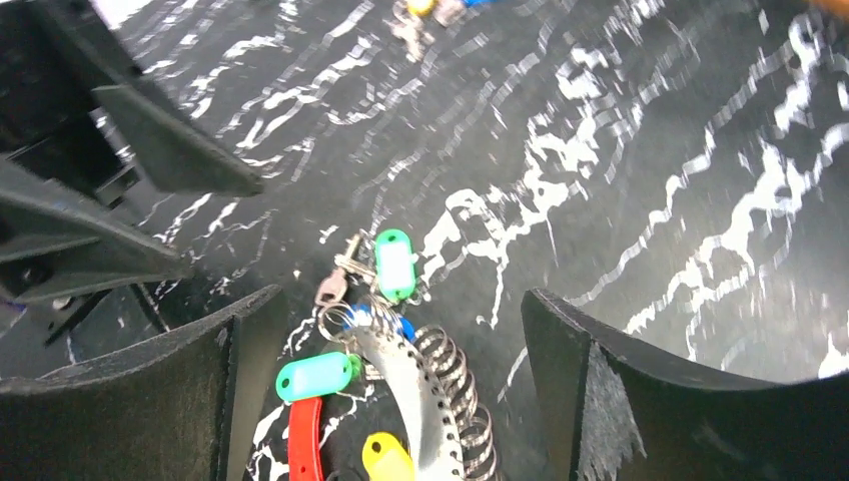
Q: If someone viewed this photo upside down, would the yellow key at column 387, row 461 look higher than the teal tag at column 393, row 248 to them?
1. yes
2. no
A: 1. yes
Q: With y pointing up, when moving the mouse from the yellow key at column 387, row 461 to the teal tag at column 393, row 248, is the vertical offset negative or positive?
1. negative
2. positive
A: 2. positive
